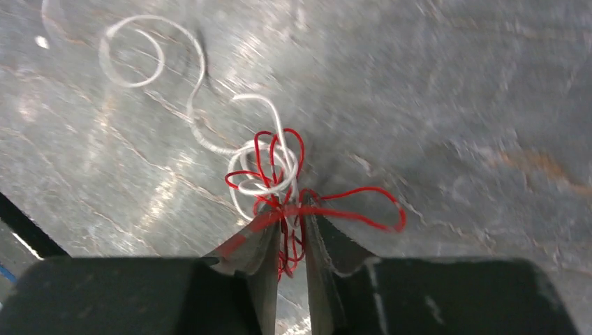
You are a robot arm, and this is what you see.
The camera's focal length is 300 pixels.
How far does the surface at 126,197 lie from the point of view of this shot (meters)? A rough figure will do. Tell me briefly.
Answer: Looks like 0.20 m.
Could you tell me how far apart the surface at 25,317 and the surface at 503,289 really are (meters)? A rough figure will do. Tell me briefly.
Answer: Best guess: 0.05 m.
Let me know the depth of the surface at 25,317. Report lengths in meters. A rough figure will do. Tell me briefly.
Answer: Somewhere near 0.03 m.
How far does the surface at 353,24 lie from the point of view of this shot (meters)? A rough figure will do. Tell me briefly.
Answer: About 0.12 m from the camera.
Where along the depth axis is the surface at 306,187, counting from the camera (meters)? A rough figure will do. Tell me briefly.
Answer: Around 0.15 m.
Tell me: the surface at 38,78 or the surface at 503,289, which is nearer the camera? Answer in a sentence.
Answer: The closer one is the surface at 503,289.
